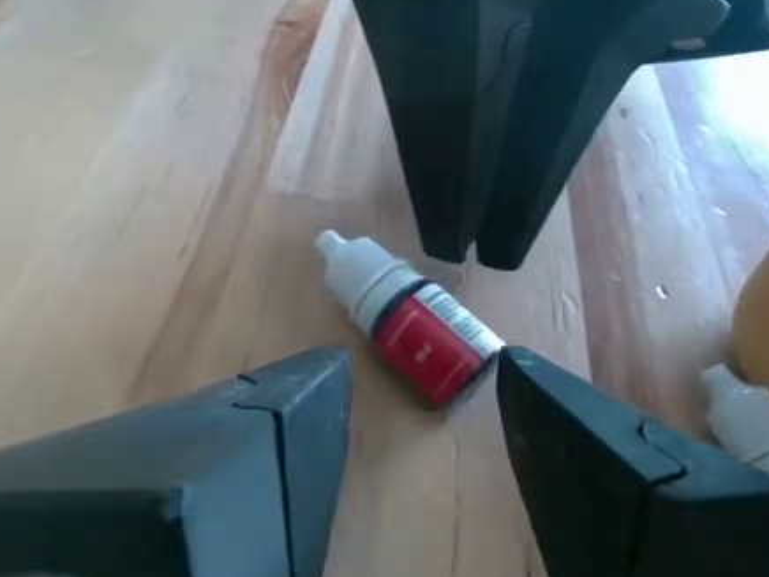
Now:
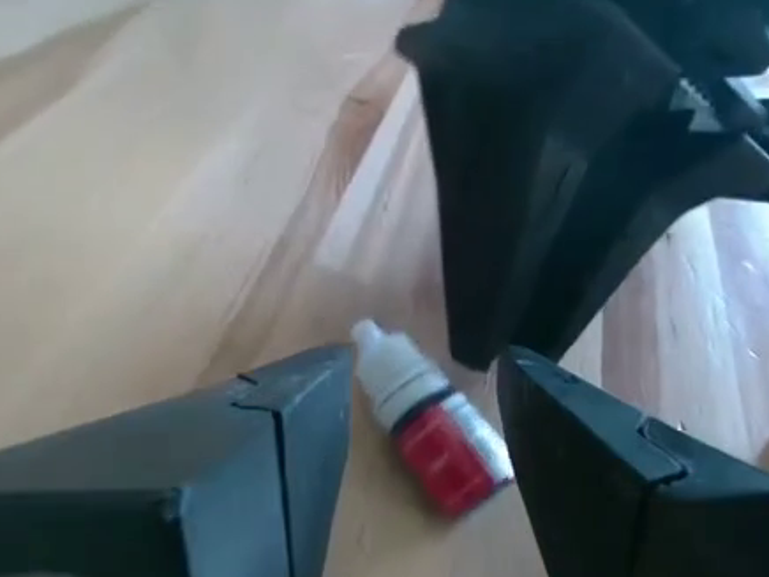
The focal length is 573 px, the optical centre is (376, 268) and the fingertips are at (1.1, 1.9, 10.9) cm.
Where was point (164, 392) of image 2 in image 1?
[128, 350]
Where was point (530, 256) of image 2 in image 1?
[485, 136]
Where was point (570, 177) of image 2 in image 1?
[516, 34]
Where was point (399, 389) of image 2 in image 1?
[372, 288]
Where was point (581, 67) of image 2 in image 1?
out of view
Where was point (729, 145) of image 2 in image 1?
out of view
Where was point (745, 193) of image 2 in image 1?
[694, 36]
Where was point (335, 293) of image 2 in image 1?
[293, 213]
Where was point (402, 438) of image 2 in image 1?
[383, 335]
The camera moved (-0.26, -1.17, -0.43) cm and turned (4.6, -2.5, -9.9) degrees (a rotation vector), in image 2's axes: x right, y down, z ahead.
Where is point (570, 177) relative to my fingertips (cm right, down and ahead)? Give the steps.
Same point in image 1: (516, 34)
Lens distortion: small
Without the rotation = (516, 34) rotated by (-4.6, 2.5, 9.9) degrees = (572, 112)
Disparity in y = 112 - 177 = -65 px
Pixels from centre = 112 - 268 = -156 px
Depth = (focal length * move down - pixels from centre * move ahead) / disparity = (573 * (-1.17) - (-156) * (-0.43)) / (-65) = (-670.41 - 67.08) / (-65) = -737.49 / (-65) = 11.3 cm
Right of the camera = (x - centre x) * depth / focal length = (570 - 376) * 11.3 / 573 = 3.8 cm
Down from the camera = (y - centre y) * depth / focal length = (177 - 268) * 11.3 / 573 = -1.8 cm
From the fingertips = (right, down, depth) - fingertips = (3.8, -1.8, 11.3) - (1.1, 1.9, 10.9) = (2.7, -3.7, 0.4) cm
Is that point where the fingertips would close? no
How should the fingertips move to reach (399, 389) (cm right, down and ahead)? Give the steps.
Same point in image 1: (372, 288)
Lens distortion: small
Without the rotation = (372, 288) rotated by (-4.6, 2.5, 9.9) degrees = (390, 335)
Disparity in y = 335 - 389 = -54 px
Pixels from centre = 335 - 268 = 67 px
Depth = (focal length * move down - pixels from centre * move ahead) / disparity = (573 * (-1.17) - 67 * (-0.43)) / (-54) = (-670.41 - (-28.81)) / (-54) = -641.6 / (-54) = 11.9 cm
Right of the camera = (x - centre x) * depth / focal length = (399 - 376) * 11.9 / 573 = 0.5 cm
Down from the camera = (y - centre y) * depth / focal length = (389 - 268) * 11.9 / 573 = 2.5 cm
From the fingertips = (right, down, depth) - fingertips = (0.5, 2.5, 11.9) - (1.1, 1.9, 10.9) = (-0.6, 0.6, 1.0) cm
Is that point where the fingertips would close? maybe
